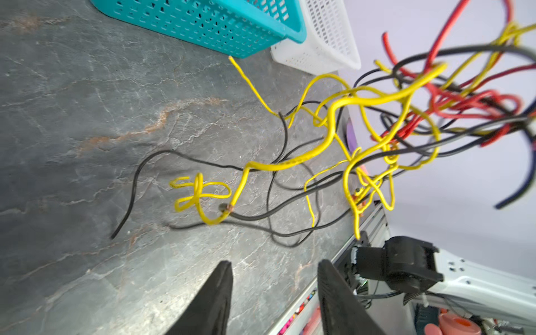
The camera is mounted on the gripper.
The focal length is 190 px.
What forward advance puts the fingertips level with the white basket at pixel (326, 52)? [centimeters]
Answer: 31.6 centimeters.
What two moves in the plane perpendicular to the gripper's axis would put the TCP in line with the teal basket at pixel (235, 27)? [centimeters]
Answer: 4.0 centimeters to the left and 12.5 centimeters up.
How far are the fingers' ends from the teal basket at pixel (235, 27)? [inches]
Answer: 9.7 inches.
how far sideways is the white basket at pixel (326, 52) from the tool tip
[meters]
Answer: 0.102 meters to the right.
